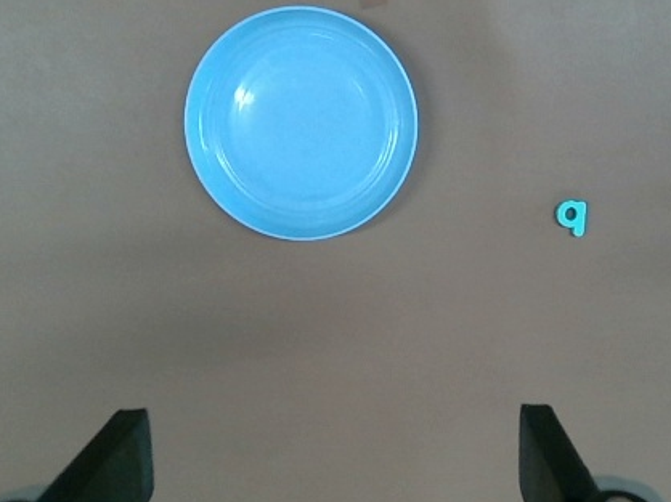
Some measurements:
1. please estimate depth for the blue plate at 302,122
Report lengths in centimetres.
54
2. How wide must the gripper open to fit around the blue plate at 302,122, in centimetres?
20
